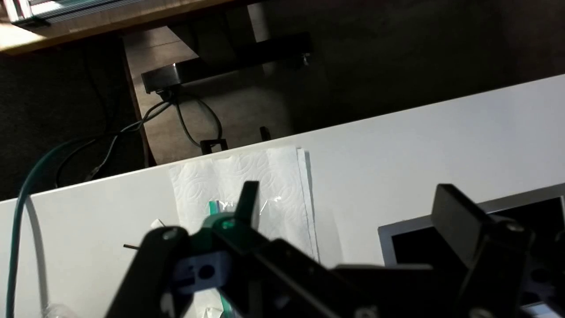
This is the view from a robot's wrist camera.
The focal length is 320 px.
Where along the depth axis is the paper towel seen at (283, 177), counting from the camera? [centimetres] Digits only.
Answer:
45.0
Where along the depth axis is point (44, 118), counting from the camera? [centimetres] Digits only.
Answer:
125.6
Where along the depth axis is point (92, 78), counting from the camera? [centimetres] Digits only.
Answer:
124.5
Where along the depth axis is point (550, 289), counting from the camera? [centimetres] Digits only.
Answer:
11.3
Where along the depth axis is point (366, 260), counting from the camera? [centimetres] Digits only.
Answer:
47.0
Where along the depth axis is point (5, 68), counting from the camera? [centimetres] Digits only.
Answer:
123.5
